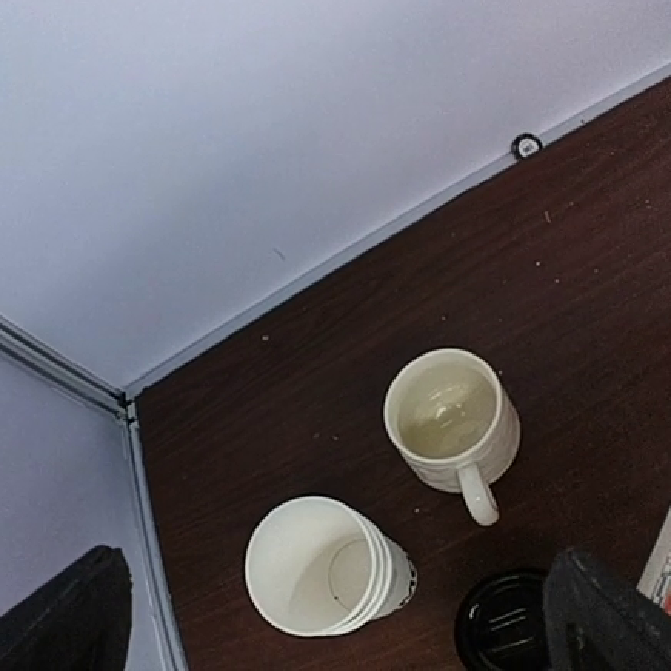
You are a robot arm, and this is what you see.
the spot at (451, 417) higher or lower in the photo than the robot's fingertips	higher
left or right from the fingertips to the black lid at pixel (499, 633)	right
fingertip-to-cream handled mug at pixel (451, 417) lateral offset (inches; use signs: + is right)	4
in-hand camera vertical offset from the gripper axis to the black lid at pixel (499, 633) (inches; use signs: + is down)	9
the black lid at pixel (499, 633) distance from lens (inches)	12
